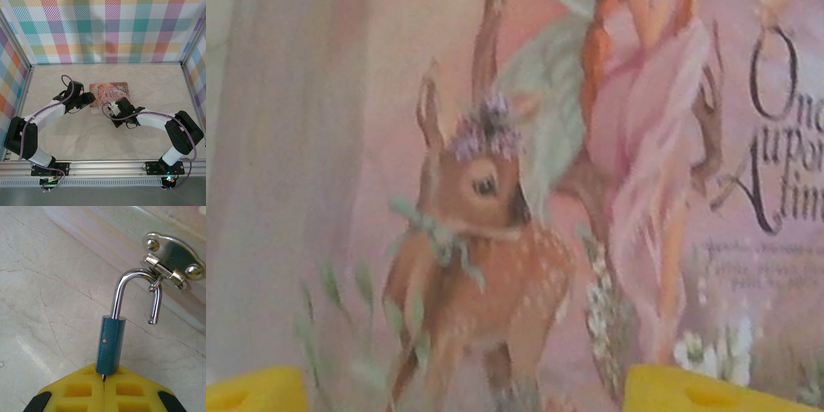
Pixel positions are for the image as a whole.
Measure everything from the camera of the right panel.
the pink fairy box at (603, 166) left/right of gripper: right
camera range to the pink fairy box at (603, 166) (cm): 14.6
